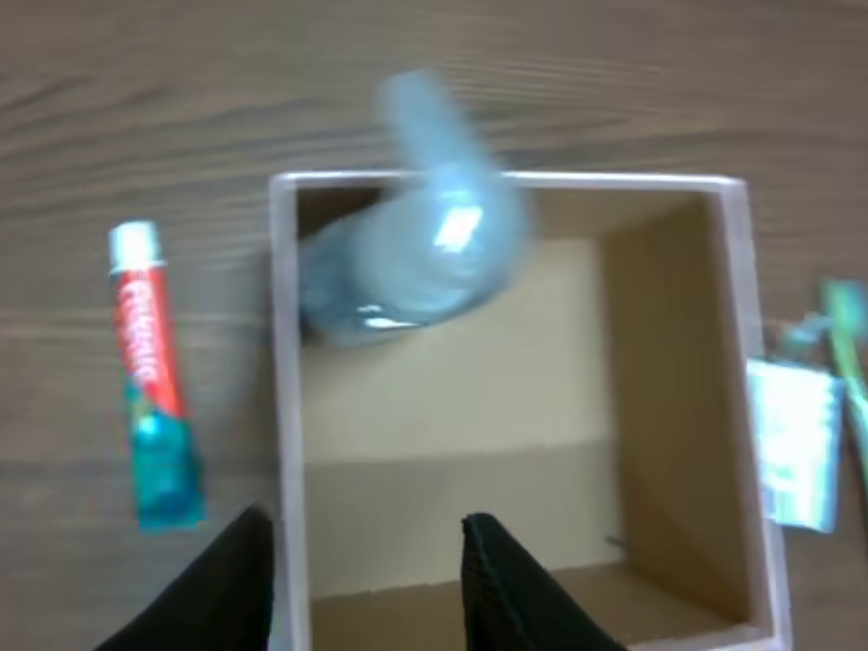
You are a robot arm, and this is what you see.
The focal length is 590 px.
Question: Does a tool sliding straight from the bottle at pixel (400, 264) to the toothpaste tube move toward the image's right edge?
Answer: No.

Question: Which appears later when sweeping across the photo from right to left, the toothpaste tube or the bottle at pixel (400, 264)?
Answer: The toothpaste tube.

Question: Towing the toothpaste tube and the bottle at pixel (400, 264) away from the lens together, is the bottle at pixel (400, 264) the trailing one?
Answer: Yes.

